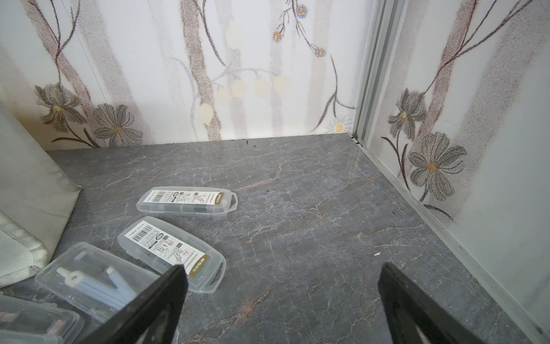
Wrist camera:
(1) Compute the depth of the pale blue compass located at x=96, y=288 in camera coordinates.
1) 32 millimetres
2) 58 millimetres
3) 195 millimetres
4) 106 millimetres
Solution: 3
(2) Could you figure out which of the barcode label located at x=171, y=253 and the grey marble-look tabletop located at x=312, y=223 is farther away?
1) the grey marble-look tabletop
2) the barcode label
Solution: 1
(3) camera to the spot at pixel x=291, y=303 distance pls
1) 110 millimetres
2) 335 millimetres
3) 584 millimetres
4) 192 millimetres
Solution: 4
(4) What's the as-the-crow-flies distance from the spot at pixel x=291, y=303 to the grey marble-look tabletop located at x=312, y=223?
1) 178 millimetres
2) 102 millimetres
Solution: 2
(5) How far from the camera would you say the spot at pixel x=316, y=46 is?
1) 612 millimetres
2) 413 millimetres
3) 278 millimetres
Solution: 2
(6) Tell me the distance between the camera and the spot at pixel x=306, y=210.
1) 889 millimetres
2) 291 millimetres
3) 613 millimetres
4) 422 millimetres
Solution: 2
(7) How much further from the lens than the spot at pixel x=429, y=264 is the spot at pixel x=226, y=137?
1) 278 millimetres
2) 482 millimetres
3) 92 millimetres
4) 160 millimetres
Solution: 1
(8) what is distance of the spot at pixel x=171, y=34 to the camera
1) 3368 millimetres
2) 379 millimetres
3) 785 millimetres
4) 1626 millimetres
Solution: 2
